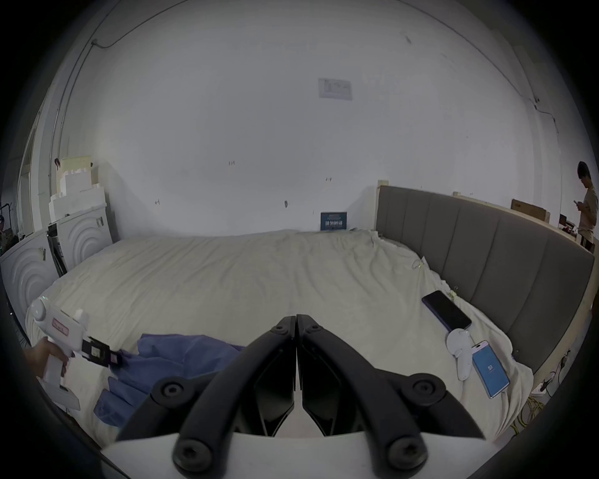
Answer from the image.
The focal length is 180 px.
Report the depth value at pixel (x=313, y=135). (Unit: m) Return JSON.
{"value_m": 0.978}
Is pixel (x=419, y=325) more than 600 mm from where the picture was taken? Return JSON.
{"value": false}
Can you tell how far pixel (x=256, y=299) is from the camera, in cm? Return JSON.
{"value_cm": 48.5}
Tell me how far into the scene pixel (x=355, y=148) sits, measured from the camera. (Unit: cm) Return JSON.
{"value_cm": 101.2}
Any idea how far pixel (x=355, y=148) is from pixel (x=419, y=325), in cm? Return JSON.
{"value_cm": 104.8}
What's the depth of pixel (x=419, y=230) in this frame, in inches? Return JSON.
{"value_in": 24.7}
